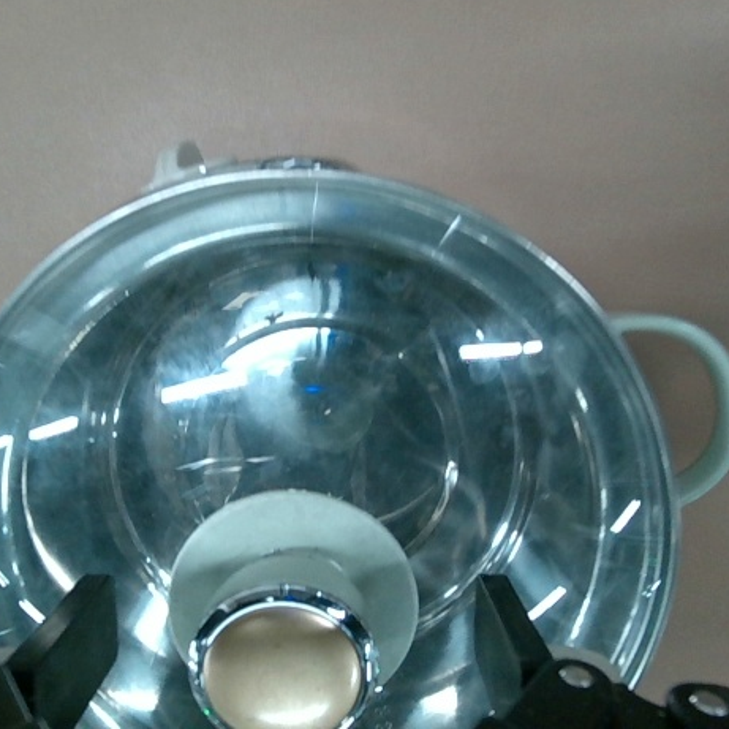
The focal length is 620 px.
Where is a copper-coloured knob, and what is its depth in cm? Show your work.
Pixel: (285, 666)
Edge pixels: (201, 667), (362, 667)
Apparent size = 362 - 201 = 161 px
Actual size ≈ 3.7 cm
Distance from the camera = focal length * actual size / apparent size = 620 * 3.7 / 161 = 14.2 cm
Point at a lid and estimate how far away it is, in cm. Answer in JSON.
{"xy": [301, 381], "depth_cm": 21.1}
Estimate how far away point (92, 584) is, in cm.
14.2
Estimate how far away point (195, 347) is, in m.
0.206
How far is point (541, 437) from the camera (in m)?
0.204
